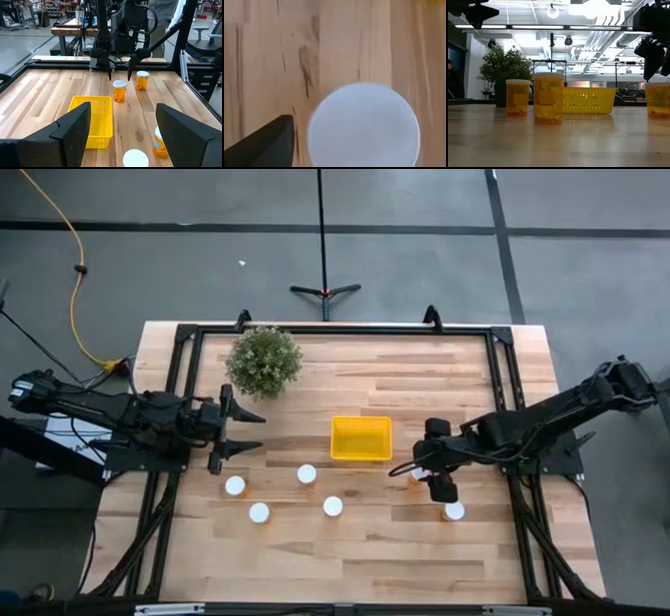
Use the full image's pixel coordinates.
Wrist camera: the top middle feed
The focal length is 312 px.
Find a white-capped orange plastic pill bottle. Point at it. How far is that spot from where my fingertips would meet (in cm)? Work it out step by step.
Where the fingertips would meet: pixel (377, 126), depth ≈ 10.9 cm
White-capped orange plastic pill bottle: pixel (365, 139), depth ≈ 12.0 cm
Ahead = object depth - fingertip depth = 12.0 - 10.9 = 1.1 cm
Right of the fingertips ≈ -0.4 cm
Down from the fingertips ≈ 0.7 cm
Distance = √(ahead² + right² + down²) = √(1.1² + (-0.4)² + 0.7²) = 1.4 cm
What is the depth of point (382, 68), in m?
0.19
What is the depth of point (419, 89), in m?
0.19
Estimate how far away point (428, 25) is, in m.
0.19
